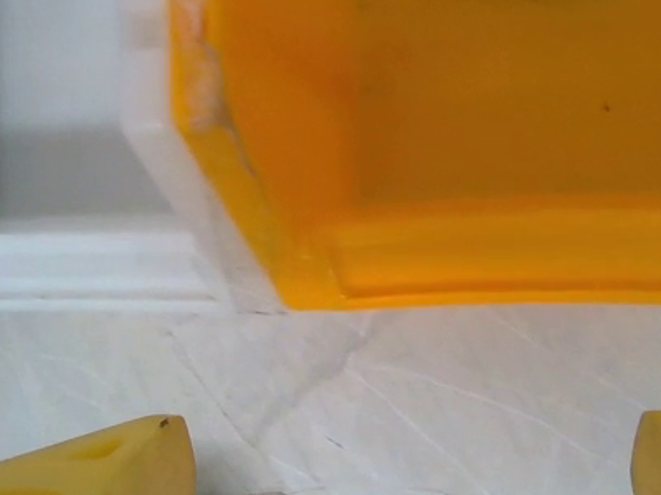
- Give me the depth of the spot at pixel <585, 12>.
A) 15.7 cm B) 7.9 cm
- A
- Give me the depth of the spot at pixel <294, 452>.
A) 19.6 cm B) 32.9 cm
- A
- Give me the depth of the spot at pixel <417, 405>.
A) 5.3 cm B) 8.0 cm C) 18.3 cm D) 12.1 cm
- C
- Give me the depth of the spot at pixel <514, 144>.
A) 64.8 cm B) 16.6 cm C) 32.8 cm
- B
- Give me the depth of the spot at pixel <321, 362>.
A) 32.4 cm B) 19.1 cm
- B
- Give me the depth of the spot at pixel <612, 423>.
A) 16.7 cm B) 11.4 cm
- A
